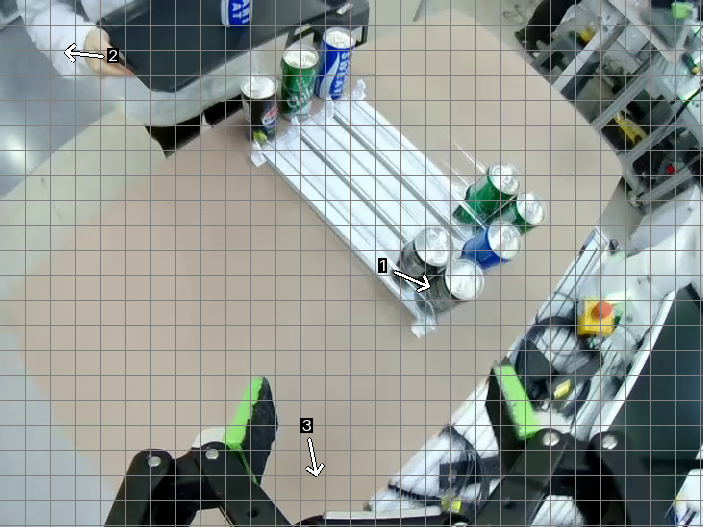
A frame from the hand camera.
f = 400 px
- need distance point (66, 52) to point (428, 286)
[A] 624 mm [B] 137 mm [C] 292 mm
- A
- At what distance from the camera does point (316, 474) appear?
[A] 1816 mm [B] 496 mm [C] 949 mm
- B
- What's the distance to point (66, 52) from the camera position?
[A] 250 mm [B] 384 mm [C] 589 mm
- B
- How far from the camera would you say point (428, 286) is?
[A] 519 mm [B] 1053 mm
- A
